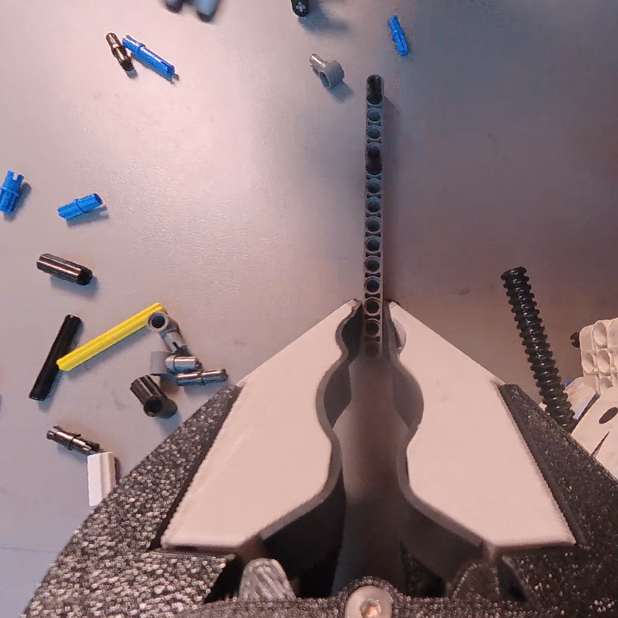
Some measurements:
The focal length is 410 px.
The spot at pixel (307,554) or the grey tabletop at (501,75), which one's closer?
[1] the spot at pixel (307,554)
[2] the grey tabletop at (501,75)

[1] the spot at pixel (307,554)

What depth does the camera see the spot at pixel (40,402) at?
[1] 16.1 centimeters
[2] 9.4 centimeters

[1] 16.1 centimeters

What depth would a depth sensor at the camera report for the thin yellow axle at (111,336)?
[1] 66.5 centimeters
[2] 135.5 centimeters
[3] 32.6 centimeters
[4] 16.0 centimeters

[4] 16.0 centimeters

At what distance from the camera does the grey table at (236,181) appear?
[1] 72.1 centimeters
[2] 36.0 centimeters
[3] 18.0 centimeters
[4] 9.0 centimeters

[3] 18.0 centimeters

